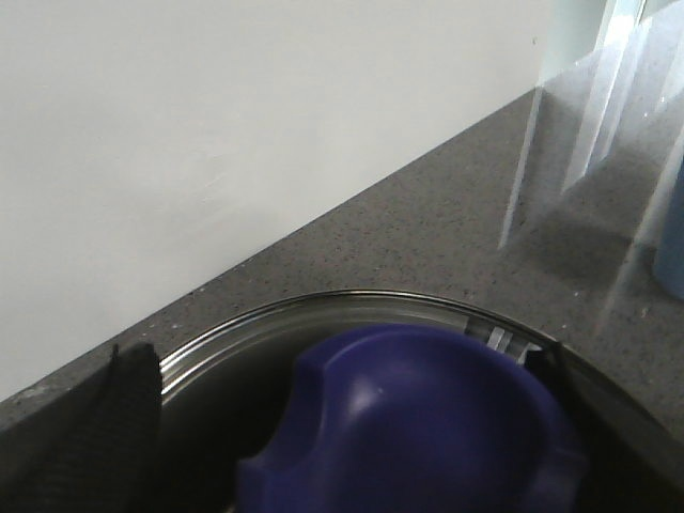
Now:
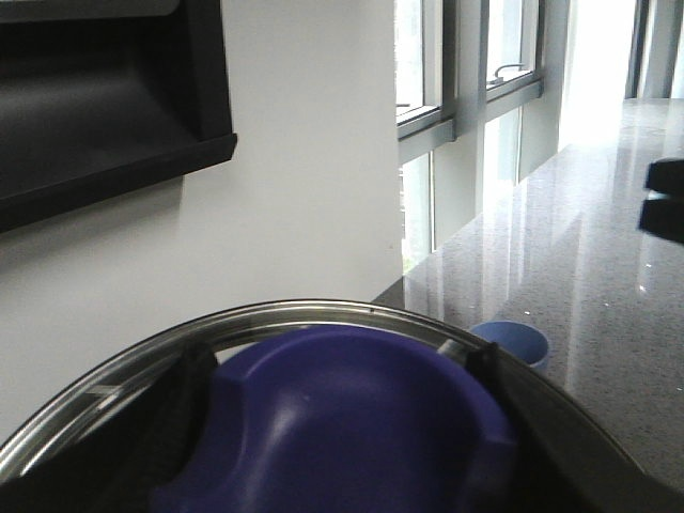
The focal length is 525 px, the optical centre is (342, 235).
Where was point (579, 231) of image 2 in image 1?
out of view
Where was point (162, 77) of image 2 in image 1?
out of view
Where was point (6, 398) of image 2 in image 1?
[58, 97]
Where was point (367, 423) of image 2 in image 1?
moved
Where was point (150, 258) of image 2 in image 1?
out of view
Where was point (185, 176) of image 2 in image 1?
out of view
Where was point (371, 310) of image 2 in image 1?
moved
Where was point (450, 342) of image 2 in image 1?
moved
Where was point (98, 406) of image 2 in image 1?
moved
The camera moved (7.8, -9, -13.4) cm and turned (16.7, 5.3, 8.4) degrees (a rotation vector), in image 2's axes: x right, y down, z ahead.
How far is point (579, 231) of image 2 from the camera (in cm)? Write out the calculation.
Same point in image 1: out of view, so can't triangulate
Depth by eye ≈ 101.5 cm
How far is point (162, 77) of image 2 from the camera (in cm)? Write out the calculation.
Same point in image 1: out of view, so can't triangulate
Depth by eye ≈ 41.5 cm
